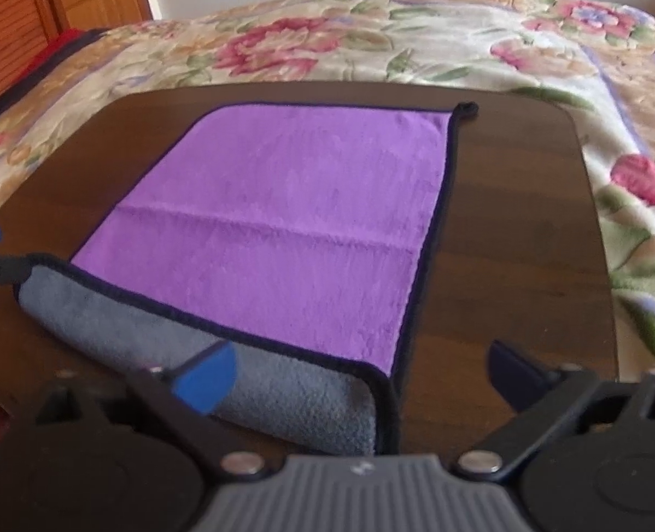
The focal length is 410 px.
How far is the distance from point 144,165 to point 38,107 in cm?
51.7

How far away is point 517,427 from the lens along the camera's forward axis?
0.212 ft

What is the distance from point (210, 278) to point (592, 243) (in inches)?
10.62

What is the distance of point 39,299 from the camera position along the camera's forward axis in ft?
0.80

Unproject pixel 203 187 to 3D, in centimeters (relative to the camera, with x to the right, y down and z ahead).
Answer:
(-11.0, -6.8, 33.9)

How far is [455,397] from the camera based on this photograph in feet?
0.64

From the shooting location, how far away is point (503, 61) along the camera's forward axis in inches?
18.85

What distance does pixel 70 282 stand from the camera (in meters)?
0.25

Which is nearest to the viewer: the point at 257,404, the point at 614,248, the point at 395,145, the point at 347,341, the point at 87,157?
the point at 257,404

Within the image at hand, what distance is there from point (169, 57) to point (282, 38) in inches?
10.18

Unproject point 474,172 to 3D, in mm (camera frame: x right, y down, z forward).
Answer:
(119, -76, 306)

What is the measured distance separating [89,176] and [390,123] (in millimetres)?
346

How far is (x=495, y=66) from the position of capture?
0.47m

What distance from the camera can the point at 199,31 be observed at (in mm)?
818

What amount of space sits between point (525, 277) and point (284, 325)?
152 mm

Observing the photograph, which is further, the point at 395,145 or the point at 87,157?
the point at 87,157

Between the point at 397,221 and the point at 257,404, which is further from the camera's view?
the point at 397,221

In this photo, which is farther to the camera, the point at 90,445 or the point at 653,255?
the point at 653,255

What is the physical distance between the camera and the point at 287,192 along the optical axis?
316 millimetres

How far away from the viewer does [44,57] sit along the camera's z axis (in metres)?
0.77

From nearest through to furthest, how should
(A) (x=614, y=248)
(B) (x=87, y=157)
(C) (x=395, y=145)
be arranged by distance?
1. (A) (x=614, y=248)
2. (C) (x=395, y=145)
3. (B) (x=87, y=157)

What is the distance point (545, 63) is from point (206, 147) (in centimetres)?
46.5

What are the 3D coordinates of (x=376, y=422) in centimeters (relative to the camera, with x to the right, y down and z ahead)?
(2.1, 7.0, 17.0)
